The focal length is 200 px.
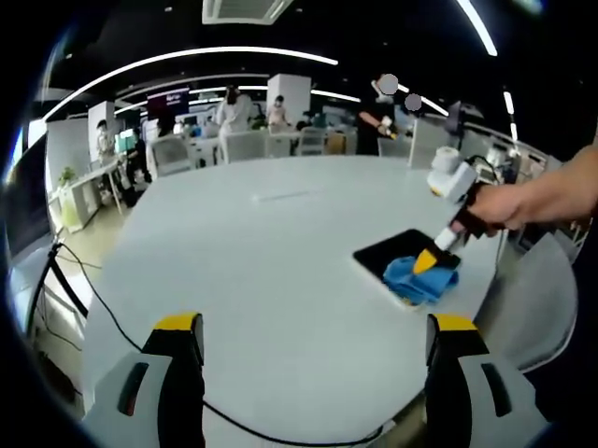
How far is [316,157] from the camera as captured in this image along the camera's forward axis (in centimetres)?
127.1

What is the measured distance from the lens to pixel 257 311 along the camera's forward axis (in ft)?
0.842

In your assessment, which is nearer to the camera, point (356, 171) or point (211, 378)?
point (211, 378)

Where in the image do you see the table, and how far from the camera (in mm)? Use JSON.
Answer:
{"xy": [272, 244], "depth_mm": 401}

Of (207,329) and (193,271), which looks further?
(193,271)

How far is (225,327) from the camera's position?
227 millimetres

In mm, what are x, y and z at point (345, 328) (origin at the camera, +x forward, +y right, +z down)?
(240, 47, 134)

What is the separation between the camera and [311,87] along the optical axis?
4323 mm

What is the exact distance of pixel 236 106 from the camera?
6.543 ft

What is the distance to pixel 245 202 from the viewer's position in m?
0.580

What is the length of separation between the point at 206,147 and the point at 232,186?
2308mm

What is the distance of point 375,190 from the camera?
73.4cm

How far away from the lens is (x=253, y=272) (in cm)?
32.5

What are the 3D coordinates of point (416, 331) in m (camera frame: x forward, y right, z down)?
(0.226, 0.152, 0.148)

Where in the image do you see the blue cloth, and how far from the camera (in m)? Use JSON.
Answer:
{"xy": [416, 280], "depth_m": 0.279}

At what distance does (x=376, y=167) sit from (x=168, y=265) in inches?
46.17

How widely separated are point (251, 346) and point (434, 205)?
0.754m

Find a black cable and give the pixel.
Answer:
[117,325]

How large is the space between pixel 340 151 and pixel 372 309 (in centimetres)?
449.0

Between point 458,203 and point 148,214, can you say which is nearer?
point 458,203

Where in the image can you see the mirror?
[388, 250]
